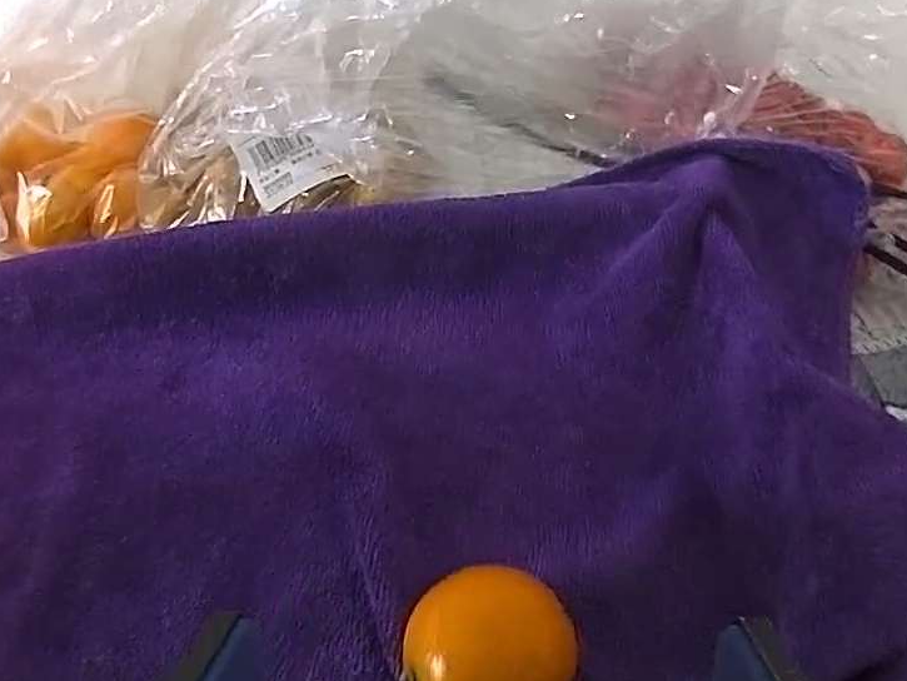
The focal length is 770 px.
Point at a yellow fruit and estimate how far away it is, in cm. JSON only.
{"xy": [491, 649], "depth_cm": 14.0}
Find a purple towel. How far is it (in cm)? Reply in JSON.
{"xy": [596, 383], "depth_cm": 21.6}
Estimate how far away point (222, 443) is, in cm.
20.8
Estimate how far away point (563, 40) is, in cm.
22.4
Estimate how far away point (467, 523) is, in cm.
18.8
